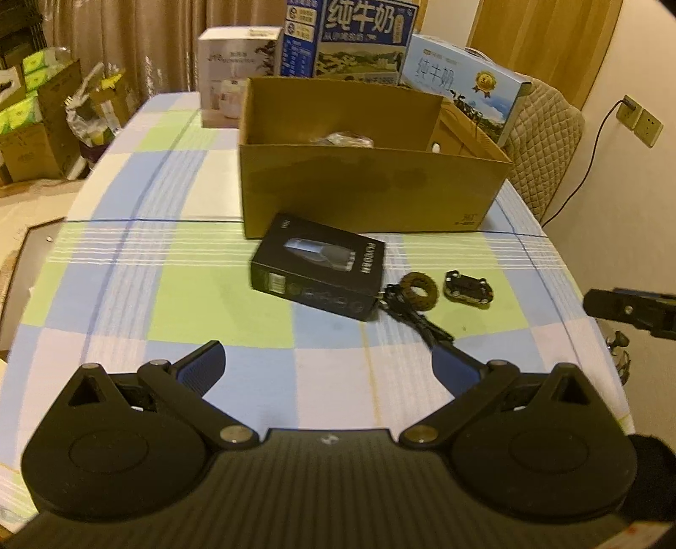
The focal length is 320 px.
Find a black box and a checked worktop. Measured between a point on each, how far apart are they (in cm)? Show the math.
Black box: pixel (319, 265), depth ≈ 30.3 cm
Checked worktop: pixel (126, 275), depth ≈ 30.9 cm
Offset across the image ≈ 22.4 cm
Depth offset = 30.9 − 30.3 = 0.6 cm
Distance = √(offset across the image² + depth offset²) = √(22.4² + 0.6²) = 22.4 cm
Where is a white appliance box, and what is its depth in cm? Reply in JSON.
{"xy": [237, 76], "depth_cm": 44.8}
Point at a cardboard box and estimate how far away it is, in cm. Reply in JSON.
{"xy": [367, 190], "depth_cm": 34.0}
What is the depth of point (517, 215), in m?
0.50
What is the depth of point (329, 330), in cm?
30.8
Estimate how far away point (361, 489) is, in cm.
4.5
